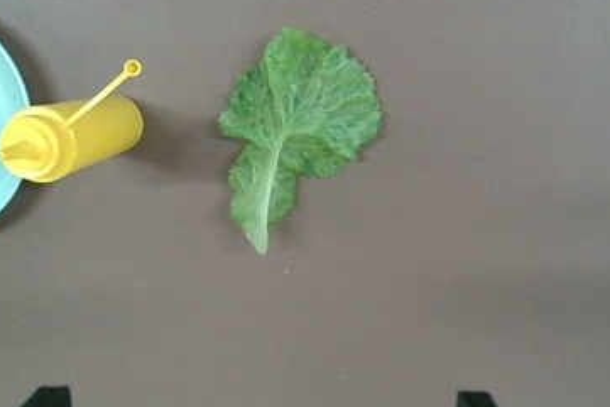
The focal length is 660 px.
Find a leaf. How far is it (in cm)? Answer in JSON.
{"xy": [303, 110], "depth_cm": 51.2}
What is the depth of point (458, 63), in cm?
51.8
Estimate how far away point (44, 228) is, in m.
0.56
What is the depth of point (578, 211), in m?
0.53
